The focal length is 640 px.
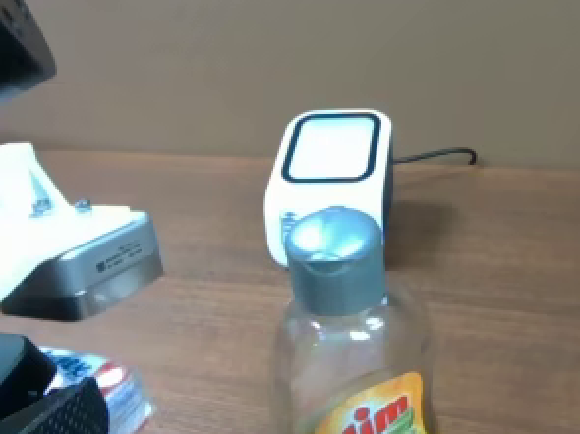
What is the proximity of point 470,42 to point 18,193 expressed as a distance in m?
0.454

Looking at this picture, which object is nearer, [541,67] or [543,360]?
[543,360]

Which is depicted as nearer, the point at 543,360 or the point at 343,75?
the point at 543,360

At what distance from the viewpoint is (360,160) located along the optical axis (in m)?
0.490

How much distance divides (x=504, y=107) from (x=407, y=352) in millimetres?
431

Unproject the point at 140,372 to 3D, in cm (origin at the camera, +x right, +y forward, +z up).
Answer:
(-8.9, 42.4, -9.5)

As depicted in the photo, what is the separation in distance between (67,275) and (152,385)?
222 mm

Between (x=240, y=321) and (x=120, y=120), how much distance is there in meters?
0.409

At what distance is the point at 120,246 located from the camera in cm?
21.8

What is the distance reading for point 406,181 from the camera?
2.013ft

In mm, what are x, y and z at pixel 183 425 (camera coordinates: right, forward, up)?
(-56, 376, -115)

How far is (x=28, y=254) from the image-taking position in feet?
0.666

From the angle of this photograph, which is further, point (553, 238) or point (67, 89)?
point (67, 89)

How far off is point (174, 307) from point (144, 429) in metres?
0.119

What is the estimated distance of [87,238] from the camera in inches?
8.30

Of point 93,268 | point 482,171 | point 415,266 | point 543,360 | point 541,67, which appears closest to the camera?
point 93,268

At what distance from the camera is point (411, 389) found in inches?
8.70

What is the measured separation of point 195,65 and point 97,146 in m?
0.186

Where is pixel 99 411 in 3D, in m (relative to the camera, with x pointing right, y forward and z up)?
(-0.027, 0.102, -0.028)

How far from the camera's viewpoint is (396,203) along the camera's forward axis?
22.62 inches

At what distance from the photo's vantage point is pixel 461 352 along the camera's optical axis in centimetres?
38.4

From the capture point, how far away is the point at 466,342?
0.391 m

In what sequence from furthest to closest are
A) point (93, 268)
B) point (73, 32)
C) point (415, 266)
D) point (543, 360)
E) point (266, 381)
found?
point (73, 32)
point (415, 266)
point (266, 381)
point (543, 360)
point (93, 268)
